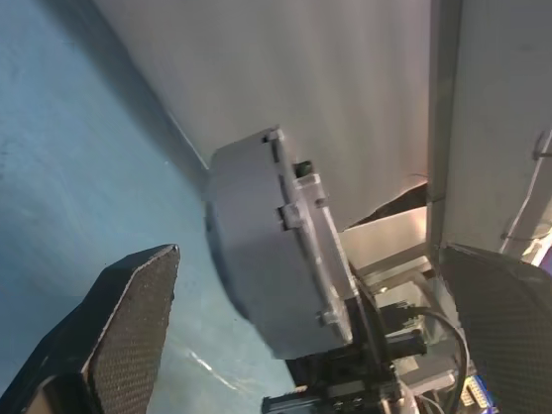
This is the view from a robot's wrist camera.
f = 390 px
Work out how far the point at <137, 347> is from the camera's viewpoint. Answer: I'd estimate 0.075 m.
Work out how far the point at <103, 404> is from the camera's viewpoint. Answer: I'd estimate 0.061 m.
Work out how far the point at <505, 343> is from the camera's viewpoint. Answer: I'd estimate 0.078 m.
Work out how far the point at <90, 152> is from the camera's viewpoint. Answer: I'd estimate 0.313 m.
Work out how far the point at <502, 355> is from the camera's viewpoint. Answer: I'd estimate 0.079 m.
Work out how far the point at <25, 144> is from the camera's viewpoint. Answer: I'd estimate 0.232 m.
